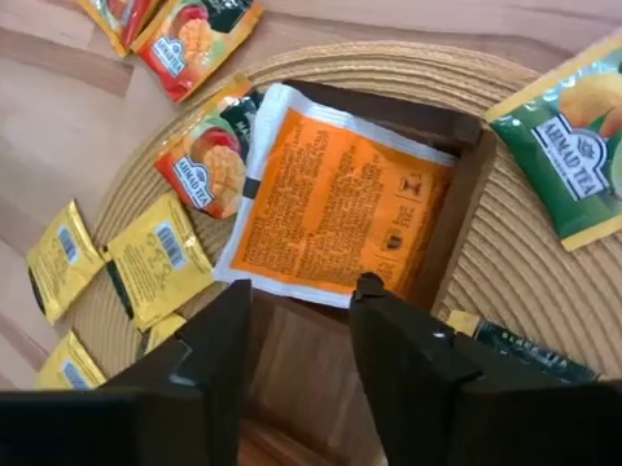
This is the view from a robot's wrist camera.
(1) What's the grasp width for the orange paper tea sachet near (346, 183)? (Unit: mm) Just the number.
Solution: 66
